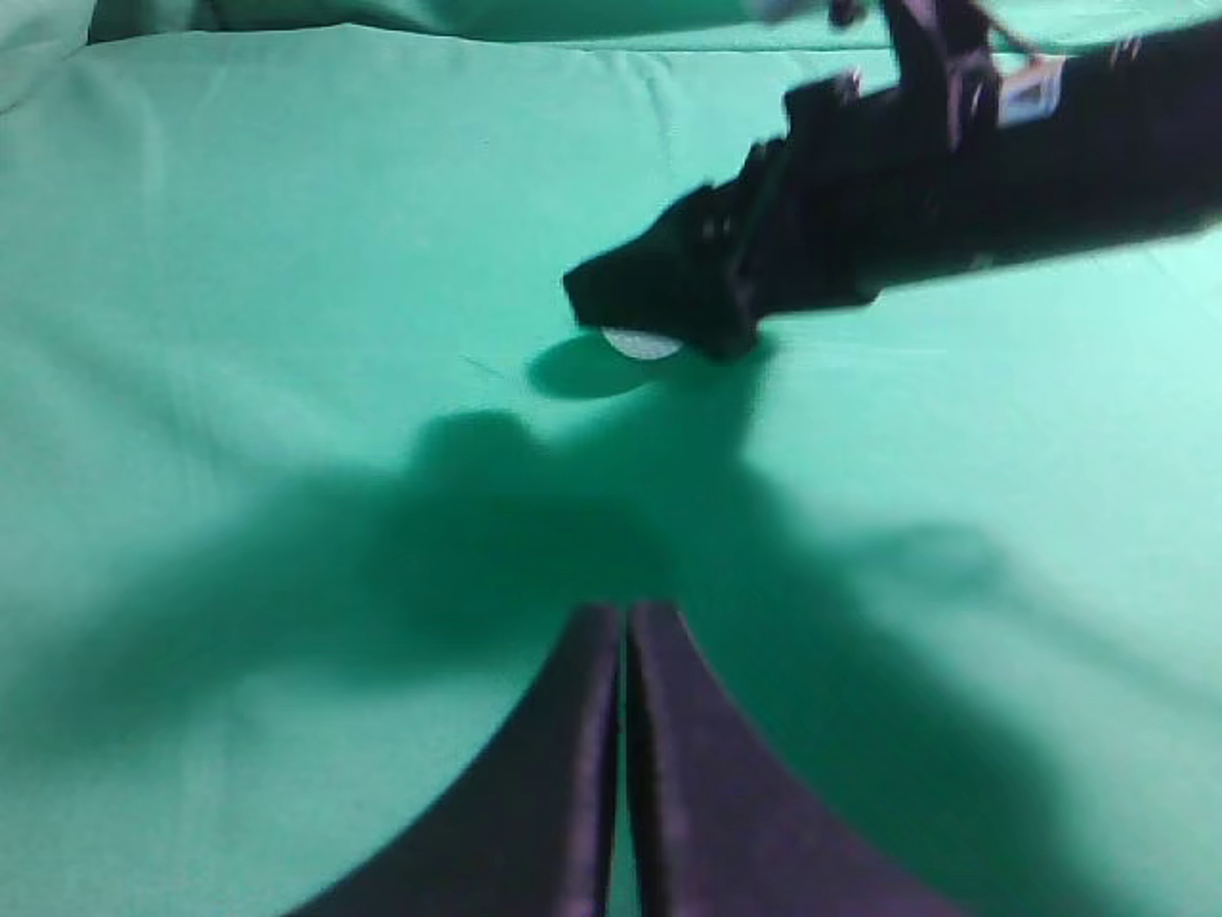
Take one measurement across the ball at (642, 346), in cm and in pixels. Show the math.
True size ≈ 2.7 cm
Endpoints: (606, 339), (675, 353)
Apparent size = √((675 - 606)² + (353 - 339)²) = 70 px
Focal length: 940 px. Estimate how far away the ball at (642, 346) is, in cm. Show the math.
Distance from the camera = focal length · true size / apparent size = 940 · 2.7 / 70 = 36.3 cm
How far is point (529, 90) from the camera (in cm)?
54.8
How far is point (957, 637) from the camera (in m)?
0.280
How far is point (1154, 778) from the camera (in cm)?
24.6
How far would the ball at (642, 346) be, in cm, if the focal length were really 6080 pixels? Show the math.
Distance from the camera = focal length · true size / apparent size = 6080 · 2.7 / 70 = 234.5 cm
